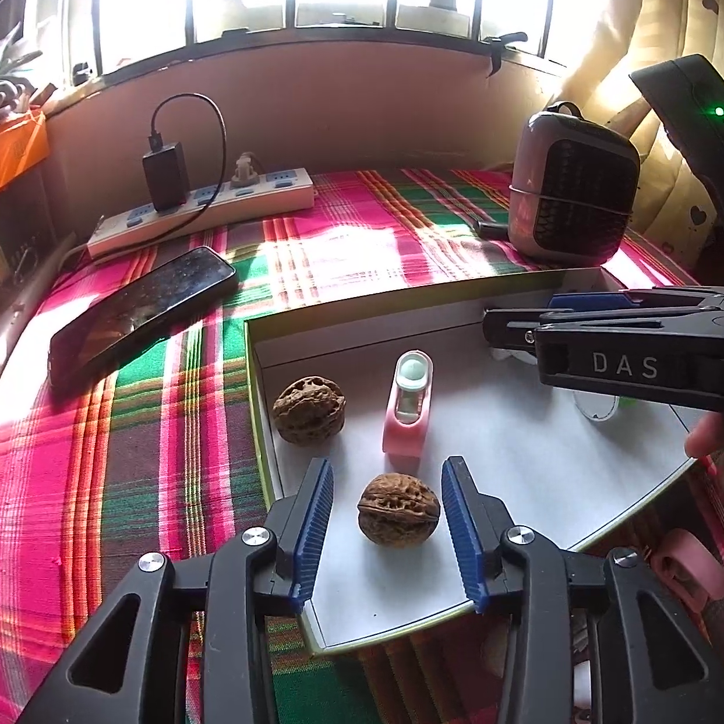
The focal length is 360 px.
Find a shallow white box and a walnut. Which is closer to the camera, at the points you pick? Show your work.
Shallow white box: at (502, 440), depth ≈ 16.6 cm
Walnut: at (398, 508), depth ≈ 11.9 cm
Compare the depths: 11.9 < 16.6
Closer to the camera: walnut
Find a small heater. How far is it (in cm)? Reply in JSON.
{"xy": [571, 193], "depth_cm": 23.0}
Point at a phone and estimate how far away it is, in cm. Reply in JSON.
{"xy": [141, 313], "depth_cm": 20.5}
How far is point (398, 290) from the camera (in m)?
0.18
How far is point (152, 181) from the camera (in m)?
0.27
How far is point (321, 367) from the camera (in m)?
0.19
